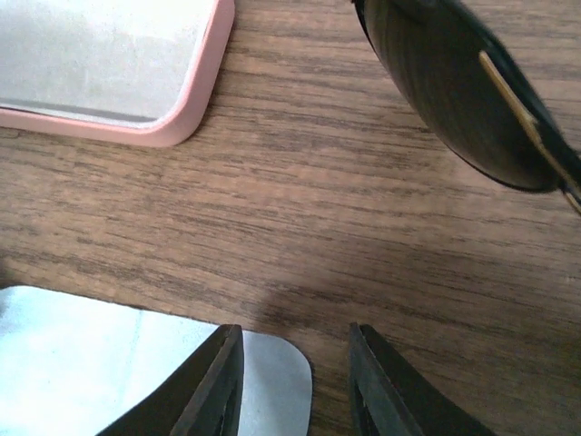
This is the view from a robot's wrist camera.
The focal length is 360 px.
In gripper coordinates, the vertical delta from the gripper's pointing axis to the pink case at pixel x=174, y=127 is 50mm up.
The fingertips would come level with the pink case at pixel x=174, y=127 after a forward move of 43mm.
Laterally, the pink case at pixel x=174, y=127 lies away from the gripper tips by 39mm left.
